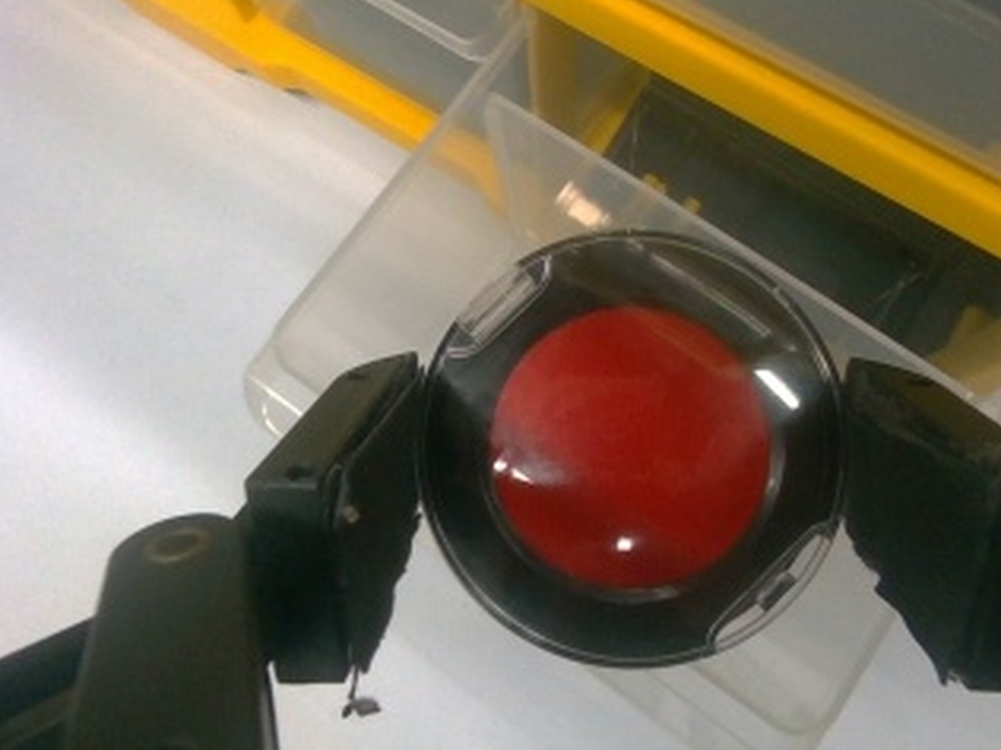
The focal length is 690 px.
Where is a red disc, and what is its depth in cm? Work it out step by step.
Position in the image: (628, 425)
Edges: (630, 308), (630, 587)
Apparent size = 587 - 308 = 279 px
Physical size ≈ 3.4 cm
Distance = focal length · physical size / apparent size = 690 · 3.4 / 279 = 8.4 cm
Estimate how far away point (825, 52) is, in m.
0.110
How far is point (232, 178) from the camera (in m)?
0.250
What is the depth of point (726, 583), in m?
0.082
